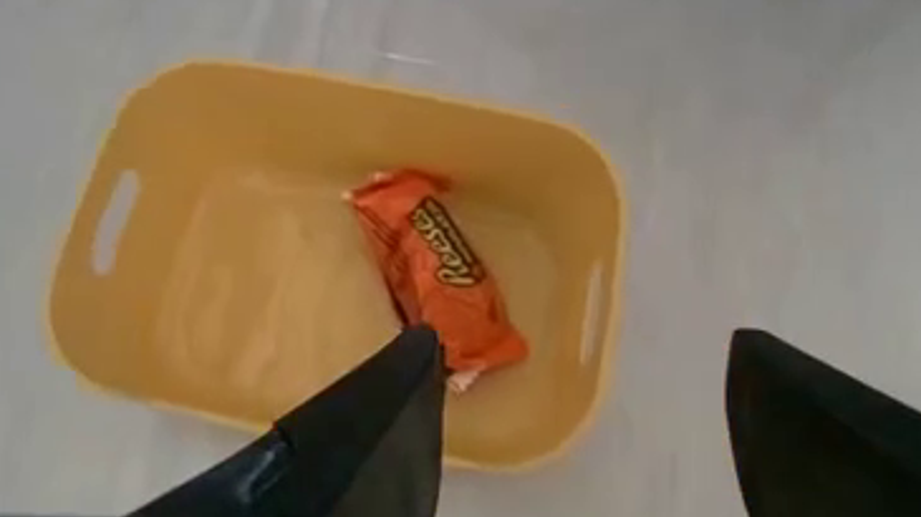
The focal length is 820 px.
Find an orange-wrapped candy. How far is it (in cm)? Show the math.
Position in the image: (437, 278)
Edge pixels: (388, 175), (484, 372)
Span in the image = √((484 - 388)² + (372 - 175)²) = 219 px
Actual span ≈ 7.2 cm
Distance from the camera = focal length · actual span / span in the image = 820 · 7.2 / 219 = 27.0 cm
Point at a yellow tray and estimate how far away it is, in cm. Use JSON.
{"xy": [218, 303], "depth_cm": 27.7}
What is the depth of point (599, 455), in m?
0.27
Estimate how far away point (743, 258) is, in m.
0.30
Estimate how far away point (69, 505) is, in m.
0.26
